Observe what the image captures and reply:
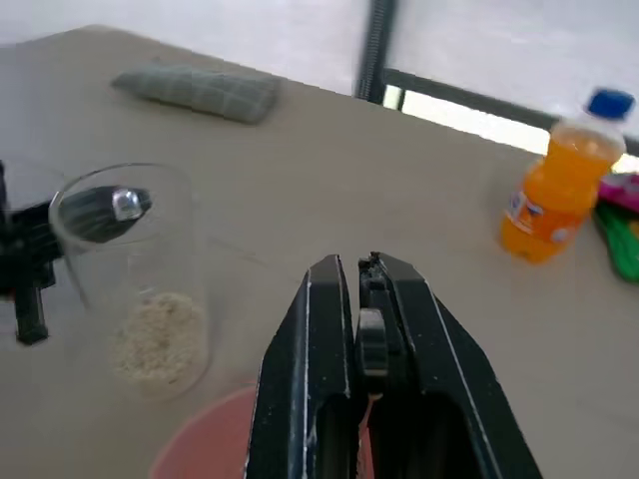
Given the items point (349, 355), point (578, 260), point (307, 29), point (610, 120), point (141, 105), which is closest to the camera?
point (349, 355)

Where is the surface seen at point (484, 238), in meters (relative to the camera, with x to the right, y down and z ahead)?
(0.172, -0.003, 0.399)

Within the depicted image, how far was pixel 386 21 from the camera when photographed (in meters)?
0.703

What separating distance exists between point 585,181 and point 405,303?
324mm

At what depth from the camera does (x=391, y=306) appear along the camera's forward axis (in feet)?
0.238

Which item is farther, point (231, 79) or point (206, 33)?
point (206, 33)

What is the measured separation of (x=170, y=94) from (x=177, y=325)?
38.5 cm

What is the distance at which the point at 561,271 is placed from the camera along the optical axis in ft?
1.229

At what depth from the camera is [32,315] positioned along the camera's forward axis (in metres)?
0.190

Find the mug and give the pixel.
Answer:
(141, 280)

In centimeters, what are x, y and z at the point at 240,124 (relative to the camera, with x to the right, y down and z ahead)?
(-10.1, -15.4, 52.1)

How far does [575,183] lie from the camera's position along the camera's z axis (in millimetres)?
319

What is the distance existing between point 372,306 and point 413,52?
2.472 ft

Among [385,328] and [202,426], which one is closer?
[385,328]

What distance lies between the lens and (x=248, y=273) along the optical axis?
32.0cm

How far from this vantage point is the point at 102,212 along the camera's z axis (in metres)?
0.200

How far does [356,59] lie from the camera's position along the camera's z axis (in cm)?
76.6

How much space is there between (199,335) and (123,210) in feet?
0.317
